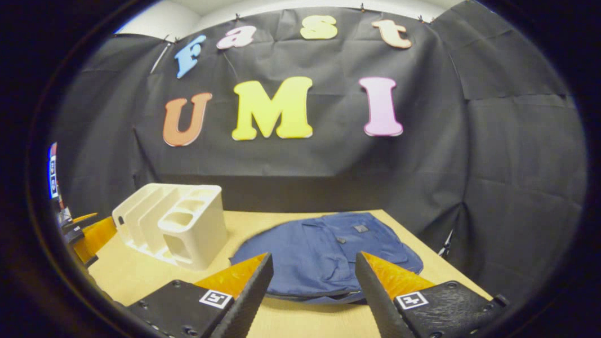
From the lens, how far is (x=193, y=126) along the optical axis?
2.604ft

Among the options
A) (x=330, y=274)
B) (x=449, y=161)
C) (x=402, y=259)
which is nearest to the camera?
(x=330, y=274)

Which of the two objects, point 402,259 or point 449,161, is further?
point 449,161

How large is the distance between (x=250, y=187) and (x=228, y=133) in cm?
29.2

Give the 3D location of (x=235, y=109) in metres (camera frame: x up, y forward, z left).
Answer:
(0.314, 0.775, 0.298)

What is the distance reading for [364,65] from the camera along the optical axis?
70.0 cm

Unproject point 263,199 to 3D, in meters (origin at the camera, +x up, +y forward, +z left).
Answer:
(-0.148, 0.790, 0.163)

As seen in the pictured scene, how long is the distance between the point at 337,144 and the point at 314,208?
1.072 ft

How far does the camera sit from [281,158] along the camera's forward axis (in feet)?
2.478

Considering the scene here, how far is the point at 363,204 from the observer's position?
2.561ft

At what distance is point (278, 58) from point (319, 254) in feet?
3.004

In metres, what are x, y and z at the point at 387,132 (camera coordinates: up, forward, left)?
(0.174, 0.672, -0.341)

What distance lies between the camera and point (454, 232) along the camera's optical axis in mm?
639

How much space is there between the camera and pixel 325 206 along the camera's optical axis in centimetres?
78.8

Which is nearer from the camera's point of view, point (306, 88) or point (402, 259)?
point (402, 259)

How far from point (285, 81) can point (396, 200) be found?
783mm

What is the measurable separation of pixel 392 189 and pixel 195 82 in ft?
3.887

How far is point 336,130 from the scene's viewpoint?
0.721 metres

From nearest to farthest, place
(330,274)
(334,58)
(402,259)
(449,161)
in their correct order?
(330,274) → (402,259) → (449,161) → (334,58)

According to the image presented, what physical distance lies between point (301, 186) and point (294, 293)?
570 millimetres

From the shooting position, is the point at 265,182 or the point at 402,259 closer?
the point at 402,259

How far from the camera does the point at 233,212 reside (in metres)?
0.798

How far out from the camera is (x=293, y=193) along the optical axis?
77.3 centimetres
